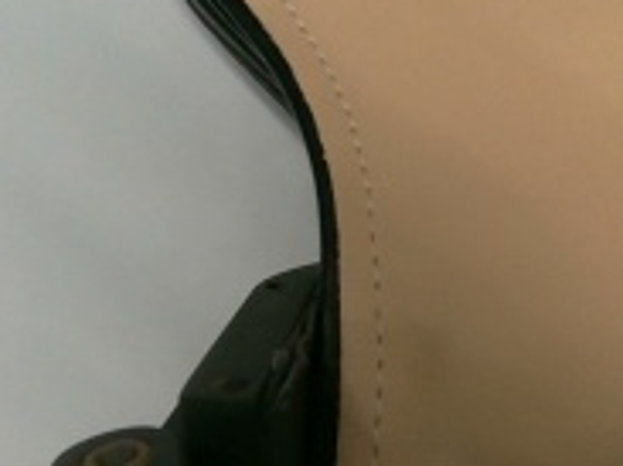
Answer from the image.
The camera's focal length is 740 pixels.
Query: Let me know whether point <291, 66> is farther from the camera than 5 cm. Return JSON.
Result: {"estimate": true}
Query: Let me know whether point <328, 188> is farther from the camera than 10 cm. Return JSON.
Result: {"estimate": false}
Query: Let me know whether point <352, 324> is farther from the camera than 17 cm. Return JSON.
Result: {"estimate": false}
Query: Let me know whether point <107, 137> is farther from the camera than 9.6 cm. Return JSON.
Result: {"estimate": true}
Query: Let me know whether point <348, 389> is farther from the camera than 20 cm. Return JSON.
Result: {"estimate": false}
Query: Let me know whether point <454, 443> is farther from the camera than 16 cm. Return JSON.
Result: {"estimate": false}
